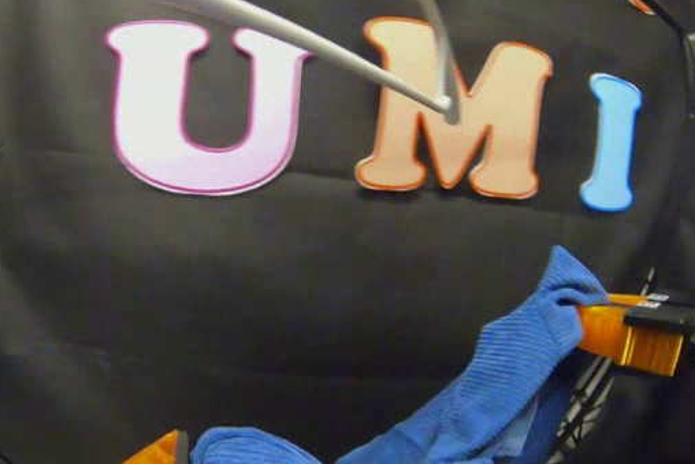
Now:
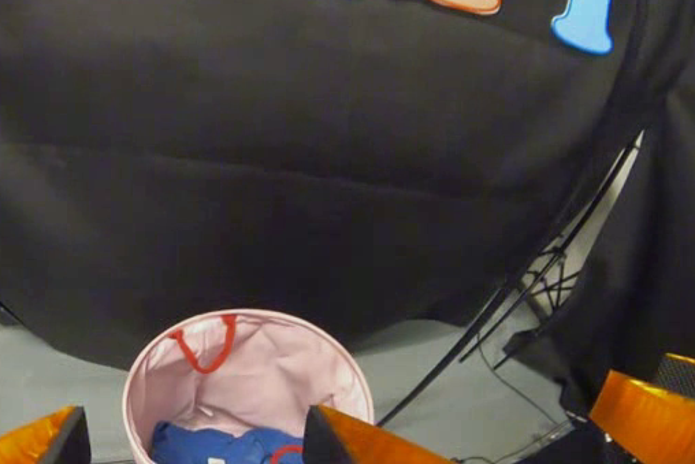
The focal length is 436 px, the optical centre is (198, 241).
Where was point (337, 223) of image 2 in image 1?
[381, 412]
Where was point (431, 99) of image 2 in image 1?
[473, 289]
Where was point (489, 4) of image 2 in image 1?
[528, 187]
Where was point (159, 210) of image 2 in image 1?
[209, 409]
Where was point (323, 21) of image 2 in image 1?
[378, 227]
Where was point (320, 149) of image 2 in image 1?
[371, 349]
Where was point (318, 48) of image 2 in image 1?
[374, 254]
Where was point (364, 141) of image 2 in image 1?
[412, 337]
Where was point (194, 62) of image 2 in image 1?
[256, 270]
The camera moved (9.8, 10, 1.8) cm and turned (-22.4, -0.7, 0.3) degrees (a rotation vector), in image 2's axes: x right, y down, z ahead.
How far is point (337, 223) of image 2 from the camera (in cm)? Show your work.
In image 1: (381, 412)
Lens distortion: too large to triangulate
Depth by eye ≈ 76.6 cm
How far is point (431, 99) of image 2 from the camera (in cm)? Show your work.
In image 1: (473, 289)
Lens distortion: too large to triangulate
Depth by eye ≈ 58.6 cm
